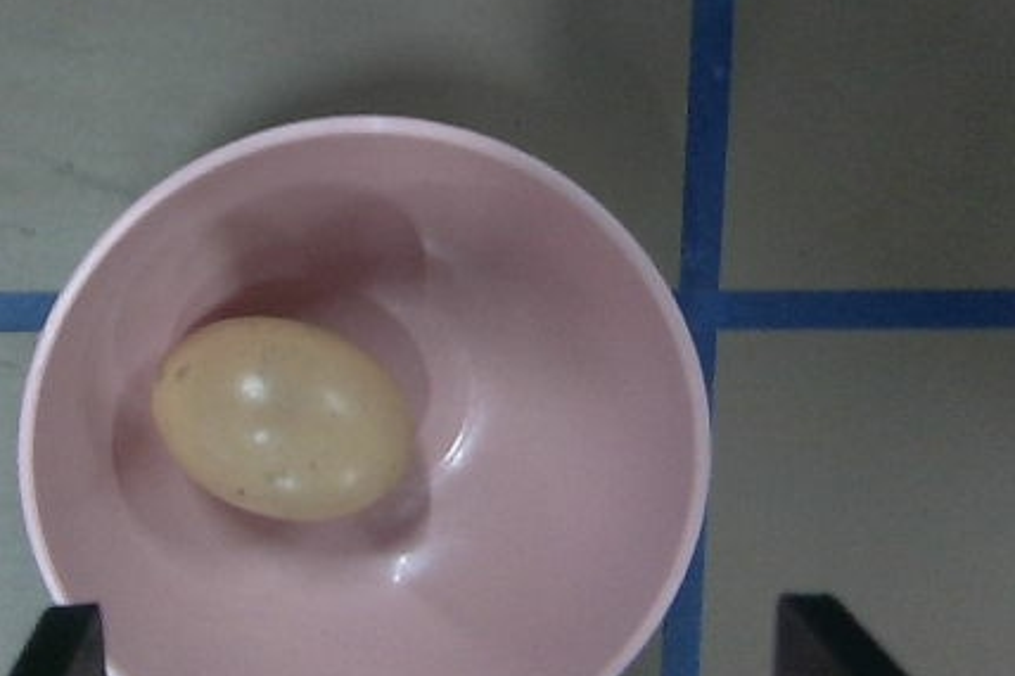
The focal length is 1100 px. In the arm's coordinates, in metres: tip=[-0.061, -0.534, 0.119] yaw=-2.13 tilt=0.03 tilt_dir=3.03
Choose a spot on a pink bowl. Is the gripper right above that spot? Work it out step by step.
Pink bowl: at (404, 641)
Spot straight below the gripper: (398, 449)
Offset right in the picture: about 0.001 m
Offset up in the picture: about -0.047 m
Picture right, in the arm's axes = (cos(yaw), sin(yaw)) = (cos(-2.13), sin(-2.13)) = (-0.531, -0.848)
Picture up, in the arm's axes = (-sin(yaw), cos(yaw)) = (0.848, -0.531)
Move = offset right * picture right + offset up * picture up = 0.001 * (-0.531, -0.848) + (-0.047) * (0.848, -0.531) = (-0.040, 0.024) m
Target = tip + move = (-0.061, -0.534) + (-0.040, 0.024) = (-0.101, -0.510) m
Length of the move = sqrt((-0.040)^2 + 0.024^2) = 0.047 m
Lined up (within 0.02 m)? 0.047 >= 0.02, so no
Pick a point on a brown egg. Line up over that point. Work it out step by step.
Brown egg: at (283, 418)
Spot straight below the gripper: (398, 449)
Offset right in the picture: about -0.025 m
Offset up in the picture: about 0.008 m
Picture right, in the arm's axes = (cos(yaw), sin(yaw)) = (cos(-2.13), sin(-2.13)) = (-0.531, -0.848)
Picture up, in the arm's axes = (-sin(yaw), cos(yaw)) = (0.848, -0.531)
Move = offset right * picture right + offset up * picture up = -0.025 * (-0.531, -0.848) + 0.008 * (0.848, -0.531) = (0.020, 0.017) m
Target = tip + move = (-0.061, -0.534) + (0.020, 0.017) = (-0.041, -0.517) m
Length of the move = sqrt(0.020^2 + 0.017^2) = 0.026 m
Lined up to begin with (within 0.02 m)? 0.026 >= 0.02, so no
